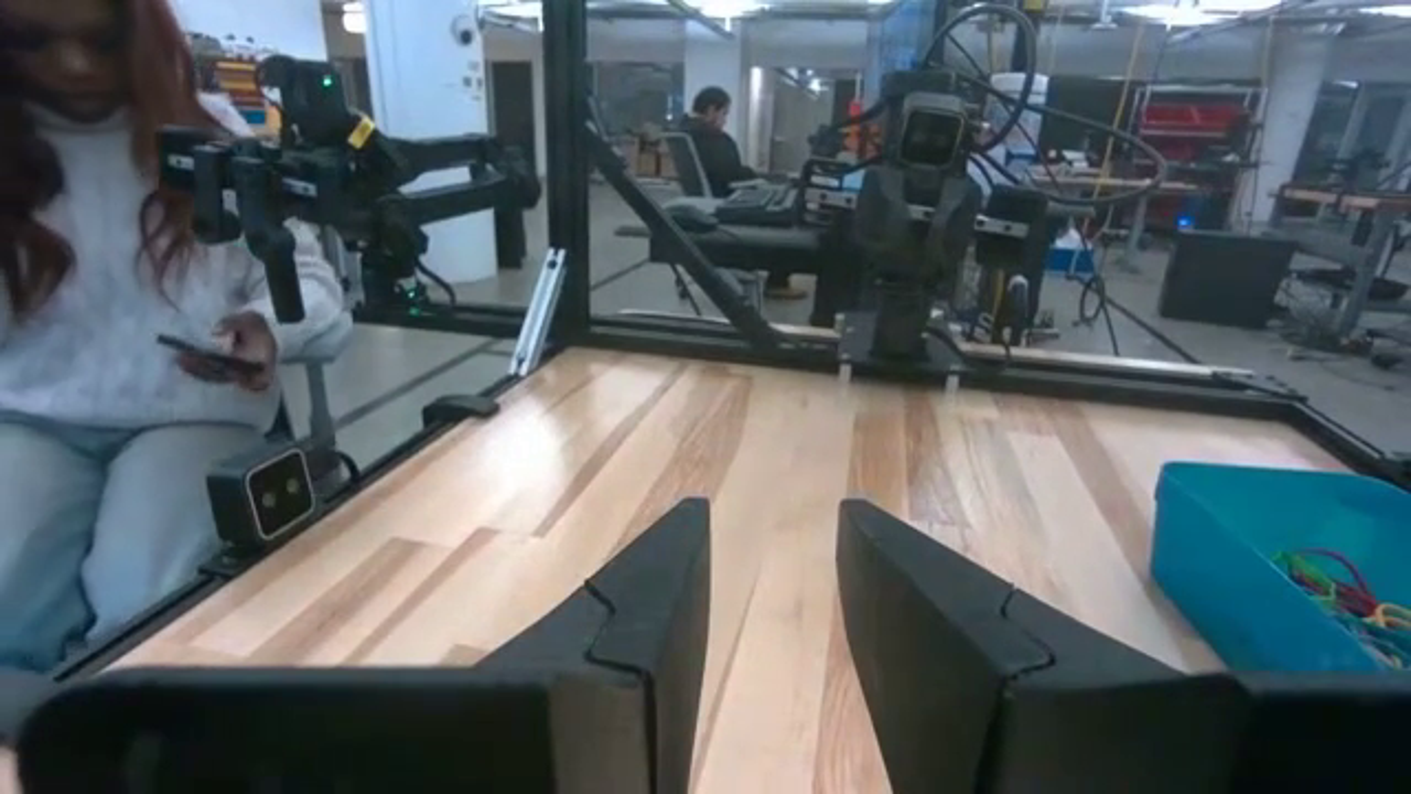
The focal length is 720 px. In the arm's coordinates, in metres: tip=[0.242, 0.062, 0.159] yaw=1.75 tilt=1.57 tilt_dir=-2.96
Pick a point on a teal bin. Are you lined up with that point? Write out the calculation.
Teal bin: at (1246, 598)
Where the gripper would land if it went straight down: below the picture
Gap right in the picture ~ 0.257 m
Gap up in the picture ~ 0.188 m
Picture right, in the arm's axes = (cos(yaw), sin(yaw)) = (cos(1.75), sin(1.75)) = (-0.178, 0.984)
Picture up, in the arm's axes = (-sin(yaw), cos(yaw)) = (-0.984, -0.178)
Move = gap right * picture right + gap up * picture up = 0.257 * (-0.178, 0.984) + 0.188 * (-0.984, -0.178) = (-0.231, 0.219) m
New position = tip + move = (0.242, 0.062) + (-0.231, 0.219) = (0.011, 0.281) m
Length of the move = sqrt((-0.231)**2 + 0.219**2) = 0.318 m
Lined up (within 0.02 m)? 0.318 >= 0.02, so no
